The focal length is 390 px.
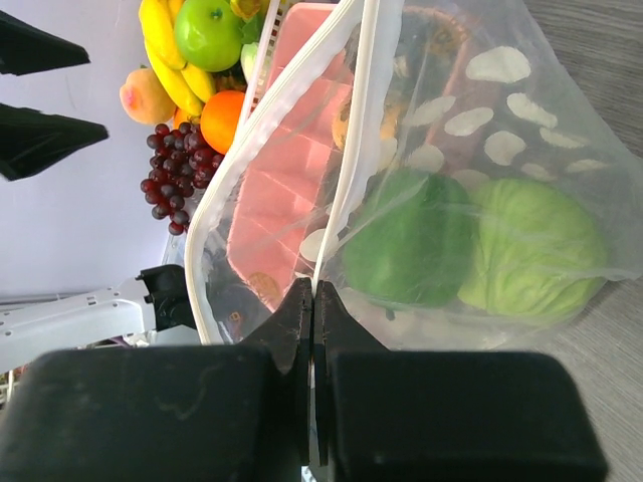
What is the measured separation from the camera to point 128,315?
0.50 metres

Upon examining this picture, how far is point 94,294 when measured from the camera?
0.50 meters

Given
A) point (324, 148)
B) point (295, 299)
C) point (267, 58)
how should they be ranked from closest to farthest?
point (295, 299) → point (324, 148) → point (267, 58)

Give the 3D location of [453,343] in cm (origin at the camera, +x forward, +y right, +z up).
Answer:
(30.3, 10.1, -8.0)

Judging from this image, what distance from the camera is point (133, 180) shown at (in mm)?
747

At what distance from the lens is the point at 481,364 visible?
3.4 centimetres

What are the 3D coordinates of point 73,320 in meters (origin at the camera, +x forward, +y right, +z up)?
(0.462, -0.296, -0.095)

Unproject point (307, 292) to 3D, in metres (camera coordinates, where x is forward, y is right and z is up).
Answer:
(0.124, -0.005, -0.016)

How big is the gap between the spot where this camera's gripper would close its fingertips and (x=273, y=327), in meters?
0.06

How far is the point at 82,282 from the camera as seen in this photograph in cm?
80.4

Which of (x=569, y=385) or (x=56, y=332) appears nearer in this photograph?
(x=569, y=385)

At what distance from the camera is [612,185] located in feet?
0.85

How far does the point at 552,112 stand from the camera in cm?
28.0

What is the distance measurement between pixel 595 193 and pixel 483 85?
4.21 inches

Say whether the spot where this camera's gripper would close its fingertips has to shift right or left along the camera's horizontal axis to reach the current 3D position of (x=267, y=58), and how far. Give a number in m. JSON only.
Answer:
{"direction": "left", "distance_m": 0.057}

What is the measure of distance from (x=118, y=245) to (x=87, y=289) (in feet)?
0.39

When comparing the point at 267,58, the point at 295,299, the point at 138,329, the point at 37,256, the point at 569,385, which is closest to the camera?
the point at 569,385

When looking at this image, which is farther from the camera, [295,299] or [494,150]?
[494,150]

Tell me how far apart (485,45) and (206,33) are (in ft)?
0.96

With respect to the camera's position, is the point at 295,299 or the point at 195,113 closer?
the point at 295,299

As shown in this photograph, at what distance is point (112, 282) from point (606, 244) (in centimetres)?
87.6

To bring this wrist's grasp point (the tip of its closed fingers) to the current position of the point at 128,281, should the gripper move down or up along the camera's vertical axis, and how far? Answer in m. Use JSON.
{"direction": "down", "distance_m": 0.037}

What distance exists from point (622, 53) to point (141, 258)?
859 mm

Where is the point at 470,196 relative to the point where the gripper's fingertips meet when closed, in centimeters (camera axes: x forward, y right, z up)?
(13.5, 11.0, 5.0)

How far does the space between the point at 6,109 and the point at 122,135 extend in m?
0.42

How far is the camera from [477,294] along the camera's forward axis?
0.29 metres

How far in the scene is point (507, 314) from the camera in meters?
0.29
